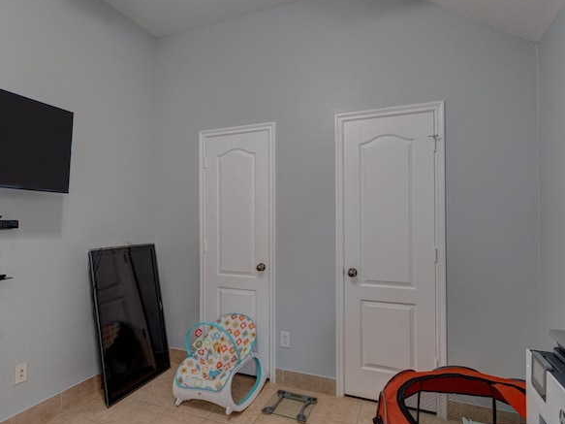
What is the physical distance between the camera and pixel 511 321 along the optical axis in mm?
2102

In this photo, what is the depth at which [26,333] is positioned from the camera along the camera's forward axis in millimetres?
2019

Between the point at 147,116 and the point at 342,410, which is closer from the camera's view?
the point at 342,410

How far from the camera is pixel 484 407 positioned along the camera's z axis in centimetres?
172

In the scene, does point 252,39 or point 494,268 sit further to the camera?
point 252,39

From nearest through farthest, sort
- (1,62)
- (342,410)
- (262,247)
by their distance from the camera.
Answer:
(1,62) → (342,410) → (262,247)

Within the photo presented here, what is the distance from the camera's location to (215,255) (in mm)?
2853

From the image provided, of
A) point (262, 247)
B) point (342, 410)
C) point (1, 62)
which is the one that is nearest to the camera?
point (1, 62)

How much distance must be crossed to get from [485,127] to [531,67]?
1.36ft

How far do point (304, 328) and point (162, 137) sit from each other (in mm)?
2143

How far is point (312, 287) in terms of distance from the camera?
256cm

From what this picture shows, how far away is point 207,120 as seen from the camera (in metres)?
2.92

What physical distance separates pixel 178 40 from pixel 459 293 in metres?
3.11

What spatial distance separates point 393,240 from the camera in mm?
2349

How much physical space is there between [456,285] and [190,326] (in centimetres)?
216

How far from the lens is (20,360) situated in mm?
1980

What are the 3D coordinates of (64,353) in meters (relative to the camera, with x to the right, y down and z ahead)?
(-1.53, 0.99, 2.26)

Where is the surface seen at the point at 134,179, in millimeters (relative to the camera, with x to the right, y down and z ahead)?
(-1304, -288, 2884)

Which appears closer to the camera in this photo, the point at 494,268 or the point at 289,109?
the point at 494,268

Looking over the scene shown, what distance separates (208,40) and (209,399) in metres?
2.87

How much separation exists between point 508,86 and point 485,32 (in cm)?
38

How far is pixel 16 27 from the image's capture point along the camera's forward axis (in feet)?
6.59

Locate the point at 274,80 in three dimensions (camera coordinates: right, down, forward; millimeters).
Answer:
(-66, -1062, 2707)
